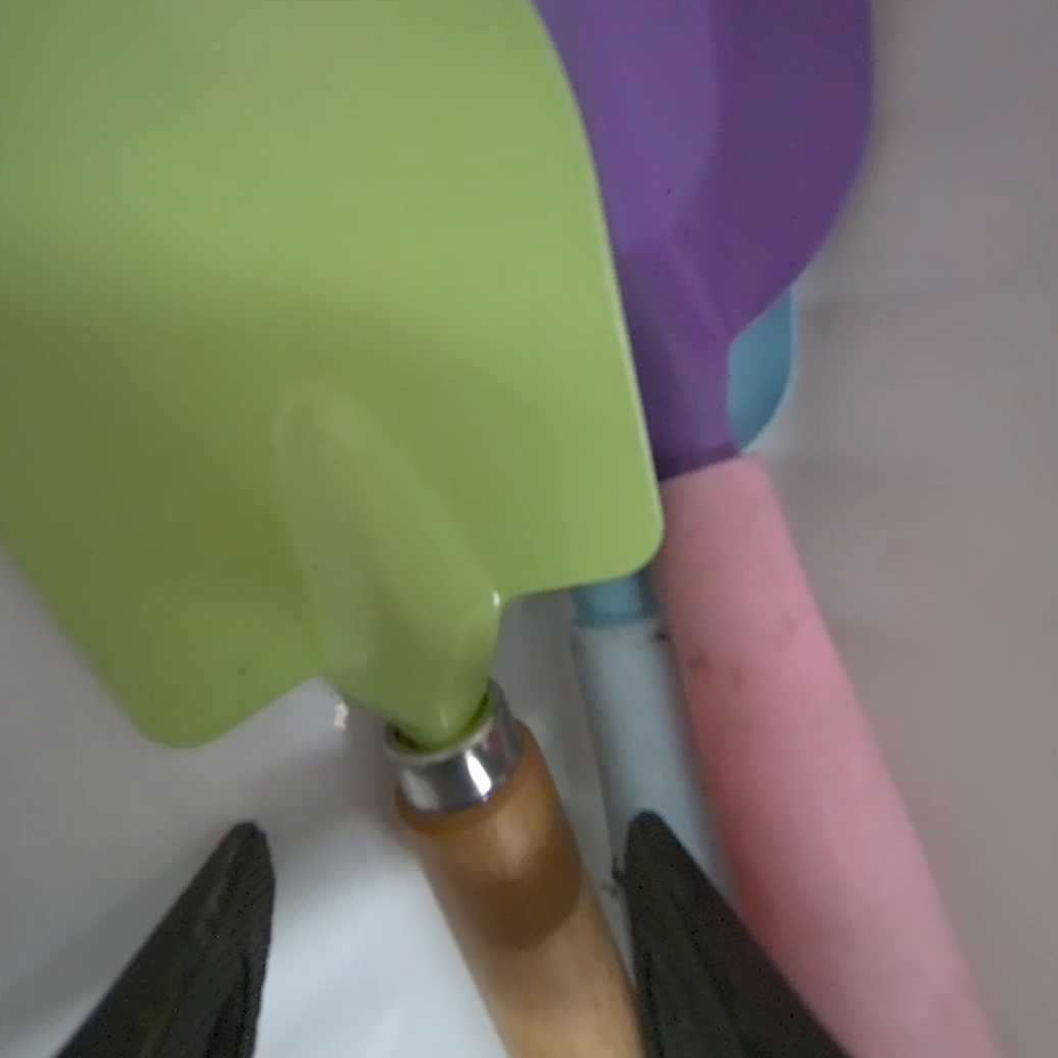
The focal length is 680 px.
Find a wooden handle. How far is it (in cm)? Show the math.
Pixel: (501, 857)
Endpoints: (461, 948), (591, 889)
Span in the image = √((591 − 461)² + (948 − 889)²) = 143 px
Physical span ≈ 2.0 cm
Distance = focal length × physical span ÷ span in the image = 680 × 2.0 ÷ 143 = 9.5 cm
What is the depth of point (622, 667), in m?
0.093
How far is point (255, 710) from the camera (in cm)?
9.3
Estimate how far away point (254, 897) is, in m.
0.086
